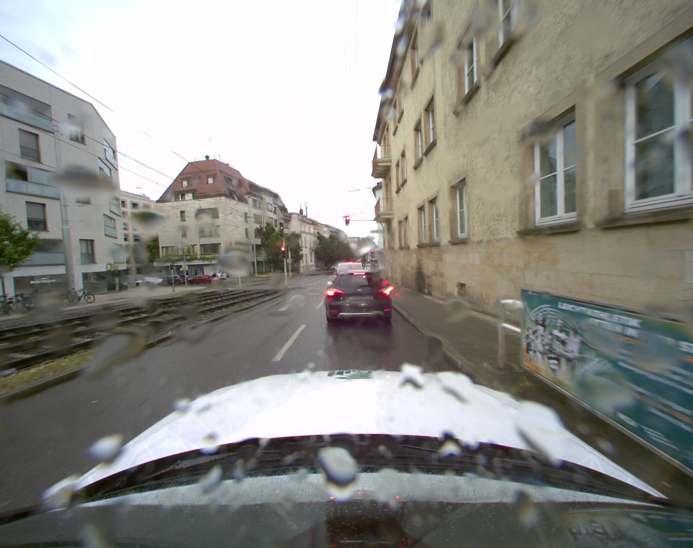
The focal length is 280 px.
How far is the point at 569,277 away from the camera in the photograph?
14.4ft

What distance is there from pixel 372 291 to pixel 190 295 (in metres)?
16.5

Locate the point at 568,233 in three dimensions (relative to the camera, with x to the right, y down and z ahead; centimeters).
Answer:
(350, -63, 433)

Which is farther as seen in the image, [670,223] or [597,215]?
[597,215]

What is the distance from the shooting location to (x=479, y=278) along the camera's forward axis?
290 inches

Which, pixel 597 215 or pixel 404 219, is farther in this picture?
pixel 404 219

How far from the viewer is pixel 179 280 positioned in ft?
148

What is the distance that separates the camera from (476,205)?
7.34 metres

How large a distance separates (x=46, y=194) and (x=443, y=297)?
108 ft

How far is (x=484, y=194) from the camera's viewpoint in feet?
22.6

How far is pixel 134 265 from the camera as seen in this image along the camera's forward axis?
70.2m

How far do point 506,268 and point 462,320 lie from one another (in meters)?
1.52

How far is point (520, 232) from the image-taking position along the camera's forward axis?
539 cm

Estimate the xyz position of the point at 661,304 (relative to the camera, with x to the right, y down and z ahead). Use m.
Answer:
(3.53, 0.34, 3.11)

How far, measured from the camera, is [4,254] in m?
14.7

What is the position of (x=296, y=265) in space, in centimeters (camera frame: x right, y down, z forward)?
(-1355, -240, 7478)

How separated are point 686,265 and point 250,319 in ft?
28.6

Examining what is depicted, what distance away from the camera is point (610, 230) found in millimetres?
3625

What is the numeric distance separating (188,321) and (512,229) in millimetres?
9588

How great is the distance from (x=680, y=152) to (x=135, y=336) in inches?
422

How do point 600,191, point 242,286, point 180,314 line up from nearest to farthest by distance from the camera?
point 600,191 → point 180,314 → point 242,286

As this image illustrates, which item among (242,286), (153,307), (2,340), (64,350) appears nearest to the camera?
(64,350)

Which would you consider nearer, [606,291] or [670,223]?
[670,223]
